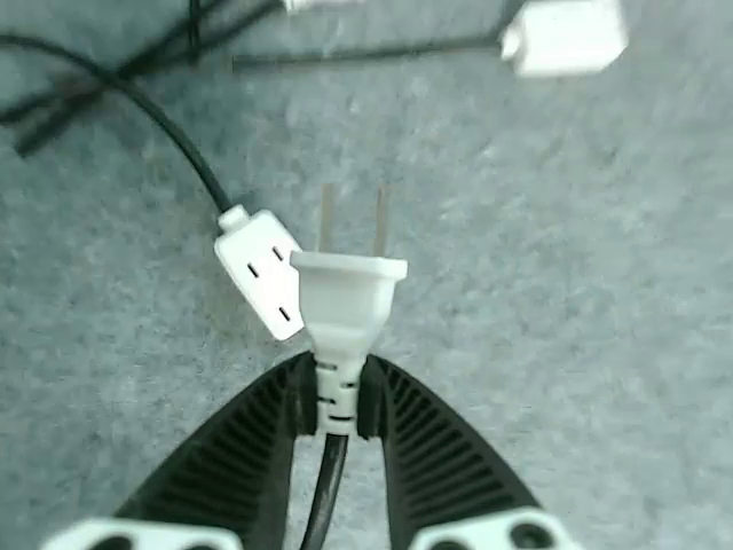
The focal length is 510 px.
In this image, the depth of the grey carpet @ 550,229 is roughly 25 centimetres.
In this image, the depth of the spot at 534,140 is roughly 25 centimetres.
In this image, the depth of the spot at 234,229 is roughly 20 centimetres.
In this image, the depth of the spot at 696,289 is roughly 26 centimetres.
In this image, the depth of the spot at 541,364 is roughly 24 centimetres.
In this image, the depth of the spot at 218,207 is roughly 22 centimetres.
